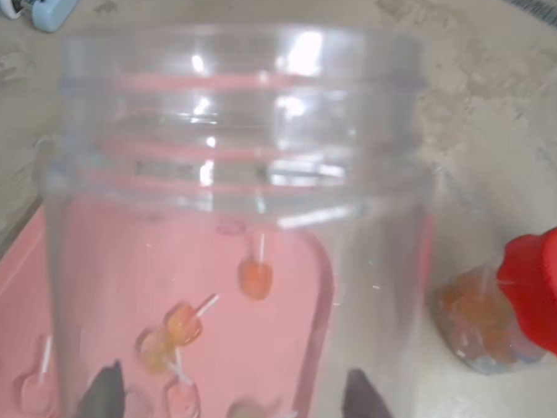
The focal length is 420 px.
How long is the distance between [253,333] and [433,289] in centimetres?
30.3

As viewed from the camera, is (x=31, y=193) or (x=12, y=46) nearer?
(x=31, y=193)

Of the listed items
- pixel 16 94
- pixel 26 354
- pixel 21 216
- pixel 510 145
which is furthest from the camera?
pixel 510 145

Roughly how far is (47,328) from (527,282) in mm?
282

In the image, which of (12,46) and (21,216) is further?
(12,46)

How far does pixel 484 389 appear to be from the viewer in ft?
1.038

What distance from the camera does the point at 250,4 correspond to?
43.7 centimetres

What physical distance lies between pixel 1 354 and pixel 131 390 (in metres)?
0.229

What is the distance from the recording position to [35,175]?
299mm

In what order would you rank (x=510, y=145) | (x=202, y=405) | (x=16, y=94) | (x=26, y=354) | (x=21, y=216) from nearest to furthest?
(x=202, y=405), (x=26, y=354), (x=21, y=216), (x=16, y=94), (x=510, y=145)

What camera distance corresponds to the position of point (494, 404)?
0.314m

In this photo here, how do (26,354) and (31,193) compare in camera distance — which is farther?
(31,193)

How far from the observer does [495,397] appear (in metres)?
0.316

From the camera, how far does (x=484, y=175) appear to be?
40.3 centimetres

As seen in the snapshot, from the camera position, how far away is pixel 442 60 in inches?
18.26

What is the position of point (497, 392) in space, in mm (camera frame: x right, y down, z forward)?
(147, 115, 318)

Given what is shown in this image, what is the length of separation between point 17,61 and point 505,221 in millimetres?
448

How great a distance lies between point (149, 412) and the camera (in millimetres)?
66

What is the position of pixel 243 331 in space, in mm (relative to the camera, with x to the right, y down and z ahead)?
(-6, 17, 64)

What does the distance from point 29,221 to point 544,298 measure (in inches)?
12.52

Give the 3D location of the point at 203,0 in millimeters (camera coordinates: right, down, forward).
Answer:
(-82, -212, 423)

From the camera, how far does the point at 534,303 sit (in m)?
0.246

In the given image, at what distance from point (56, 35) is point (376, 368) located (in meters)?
0.393
